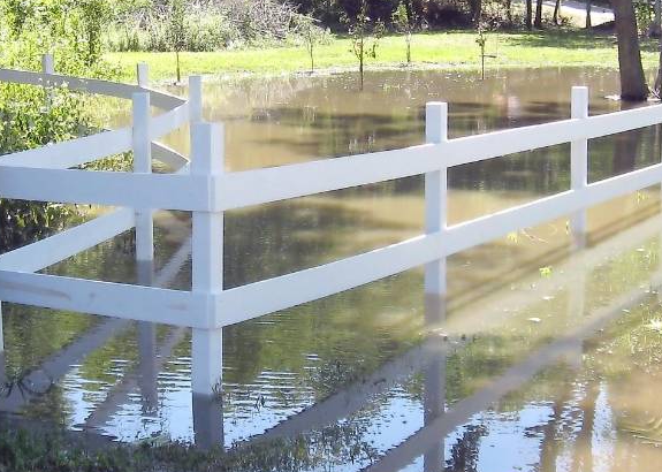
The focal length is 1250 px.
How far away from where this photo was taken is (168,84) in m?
27.4

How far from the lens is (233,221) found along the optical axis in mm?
11948

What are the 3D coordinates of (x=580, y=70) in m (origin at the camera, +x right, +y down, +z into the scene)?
(6.51, -4.31, 32.48)

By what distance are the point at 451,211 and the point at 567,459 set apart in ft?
22.0

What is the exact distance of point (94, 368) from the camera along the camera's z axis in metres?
7.31

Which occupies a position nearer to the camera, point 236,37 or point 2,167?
point 2,167

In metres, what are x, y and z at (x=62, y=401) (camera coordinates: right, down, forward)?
(-1.43, 0.88, 6.66)

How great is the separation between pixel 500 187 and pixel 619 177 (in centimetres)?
197

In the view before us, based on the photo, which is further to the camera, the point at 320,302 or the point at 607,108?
the point at 607,108

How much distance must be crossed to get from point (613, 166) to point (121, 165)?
596 centimetres

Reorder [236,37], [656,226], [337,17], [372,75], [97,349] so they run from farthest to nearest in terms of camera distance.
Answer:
[337,17] → [236,37] → [372,75] → [656,226] → [97,349]

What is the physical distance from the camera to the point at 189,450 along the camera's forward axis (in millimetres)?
5717

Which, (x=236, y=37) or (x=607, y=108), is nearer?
(x=607, y=108)

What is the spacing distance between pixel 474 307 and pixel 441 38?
34.9m

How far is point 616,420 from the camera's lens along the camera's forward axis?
6.24 metres

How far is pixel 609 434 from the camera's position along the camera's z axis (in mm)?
6039

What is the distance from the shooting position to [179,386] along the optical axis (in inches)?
273

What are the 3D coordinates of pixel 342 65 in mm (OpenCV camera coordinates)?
(307, -4561, 33249)

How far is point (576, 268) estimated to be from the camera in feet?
32.2

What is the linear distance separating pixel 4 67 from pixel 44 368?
8617mm

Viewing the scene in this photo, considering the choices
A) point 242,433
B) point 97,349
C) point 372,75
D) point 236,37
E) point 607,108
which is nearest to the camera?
point 242,433

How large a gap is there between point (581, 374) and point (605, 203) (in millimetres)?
5948

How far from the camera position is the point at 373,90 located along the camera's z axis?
26.6 metres
